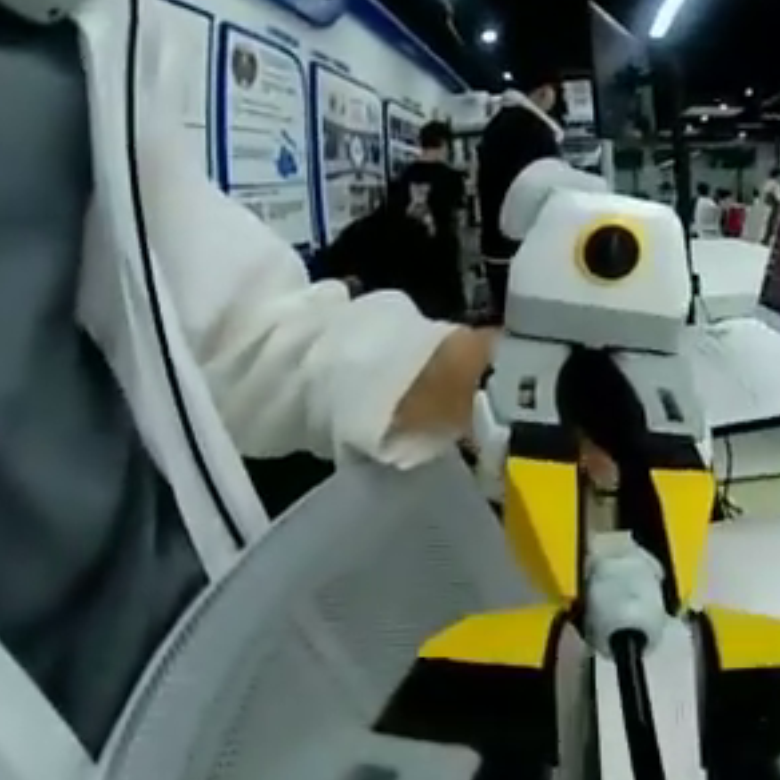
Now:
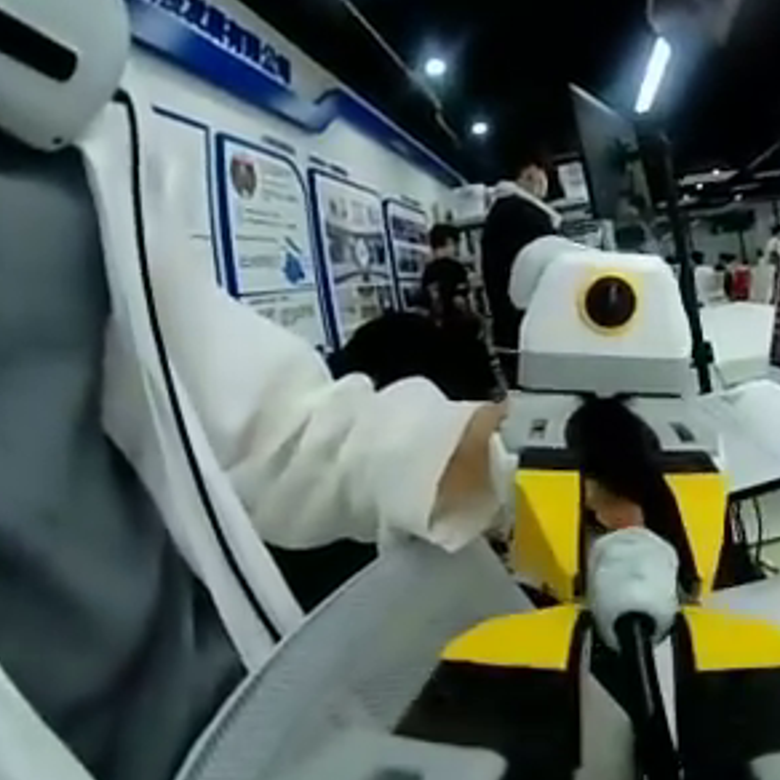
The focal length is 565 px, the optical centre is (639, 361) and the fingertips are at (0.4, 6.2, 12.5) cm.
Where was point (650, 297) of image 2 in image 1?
[653, 250]
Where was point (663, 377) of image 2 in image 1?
[656, 334]
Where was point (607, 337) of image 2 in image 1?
[604, 289]
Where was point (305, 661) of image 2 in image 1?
[268, 572]
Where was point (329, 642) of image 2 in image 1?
[293, 553]
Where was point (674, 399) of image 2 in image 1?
[665, 357]
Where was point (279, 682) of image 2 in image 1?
[240, 593]
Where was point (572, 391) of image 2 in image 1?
[562, 340]
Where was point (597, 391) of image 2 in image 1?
[586, 342]
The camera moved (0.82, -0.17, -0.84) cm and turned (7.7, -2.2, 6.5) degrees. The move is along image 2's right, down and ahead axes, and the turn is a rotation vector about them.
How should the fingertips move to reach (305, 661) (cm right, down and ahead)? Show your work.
Match in image 1: (268, 572)
Lens distortion: too large to triangulate
Depth ~ 19.9 cm
Right of the camera ~ -15.3 cm
Down from the camera ~ 13.8 cm
Offset = (right, down, depth) - fingertips = (-15.3, 13.8, 19.9) - (0.4, 6.2, 12.5) = (-15.7, 7.6, 7.4) cm
Would closing now pinch that exact spot? no
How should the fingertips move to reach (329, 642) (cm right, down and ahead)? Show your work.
Match in image 1: (293, 553)
Lens distortion: too large to triangulate
Depth ~ 21.9 cm
Right of the camera ~ -15.0 cm
Down from the camera ~ 13.6 cm
Offset = (right, down, depth) - fingertips = (-15.0, 13.6, 21.9) - (0.4, 6.2, 12.5) = (-15.4, 7.4, 9.4) cm
Would closing now pinch that exact spot? no
